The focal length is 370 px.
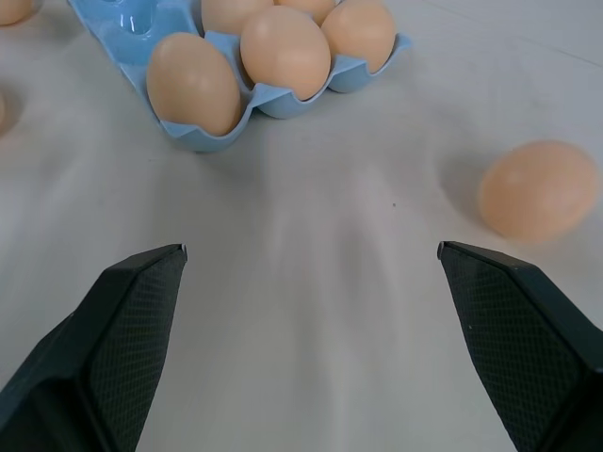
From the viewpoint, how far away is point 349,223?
16.8 cm

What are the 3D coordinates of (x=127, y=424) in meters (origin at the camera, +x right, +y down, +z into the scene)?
(-0.030, 0.035, 0.065)

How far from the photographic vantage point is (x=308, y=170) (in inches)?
7.34

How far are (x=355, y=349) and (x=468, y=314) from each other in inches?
2.20

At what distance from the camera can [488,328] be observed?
79mm

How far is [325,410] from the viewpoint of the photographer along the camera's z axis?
0.122m

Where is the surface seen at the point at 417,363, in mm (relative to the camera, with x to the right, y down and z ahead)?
(43, 49, 130)

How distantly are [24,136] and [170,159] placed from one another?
0.080 metres

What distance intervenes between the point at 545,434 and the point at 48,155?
0.223 m

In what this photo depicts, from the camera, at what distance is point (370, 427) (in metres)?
0.118

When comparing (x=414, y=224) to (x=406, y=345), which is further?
(x=414, y=224)

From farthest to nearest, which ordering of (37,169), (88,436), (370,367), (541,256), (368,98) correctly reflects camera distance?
(368,98), (37,169), (541,256), (370,367), (88,436)

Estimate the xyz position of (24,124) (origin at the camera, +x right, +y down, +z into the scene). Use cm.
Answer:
(-14.7, -5.4, 19.8)

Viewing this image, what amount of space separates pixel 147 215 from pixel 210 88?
0.063m

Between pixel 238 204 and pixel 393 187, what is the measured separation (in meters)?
0.075

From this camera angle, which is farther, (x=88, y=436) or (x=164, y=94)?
(x=164, y=94)

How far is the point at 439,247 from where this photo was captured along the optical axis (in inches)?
4.16

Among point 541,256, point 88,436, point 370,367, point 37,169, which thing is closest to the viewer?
point 88,436

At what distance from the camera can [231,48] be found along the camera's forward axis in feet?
0.606

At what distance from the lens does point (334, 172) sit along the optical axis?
186 mm

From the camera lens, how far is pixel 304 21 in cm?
17.5
